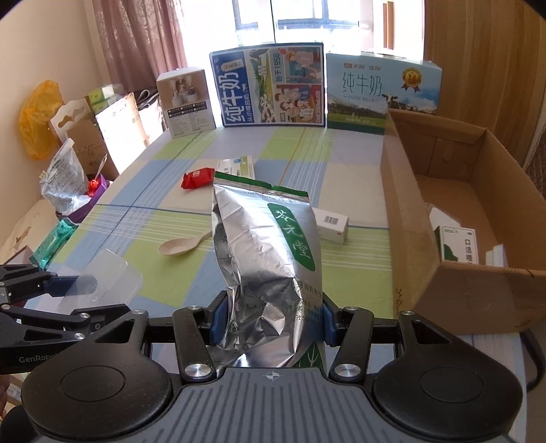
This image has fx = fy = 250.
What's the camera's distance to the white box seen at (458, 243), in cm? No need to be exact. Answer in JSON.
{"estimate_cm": 25}

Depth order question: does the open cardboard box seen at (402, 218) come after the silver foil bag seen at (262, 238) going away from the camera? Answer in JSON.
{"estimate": true}

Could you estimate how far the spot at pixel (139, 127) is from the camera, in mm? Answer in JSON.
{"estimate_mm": 1267}

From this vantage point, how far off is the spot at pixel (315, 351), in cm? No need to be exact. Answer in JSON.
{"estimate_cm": 10}

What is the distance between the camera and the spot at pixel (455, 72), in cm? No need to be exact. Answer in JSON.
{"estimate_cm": 46}

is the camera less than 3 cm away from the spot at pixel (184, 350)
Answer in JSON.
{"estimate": false}

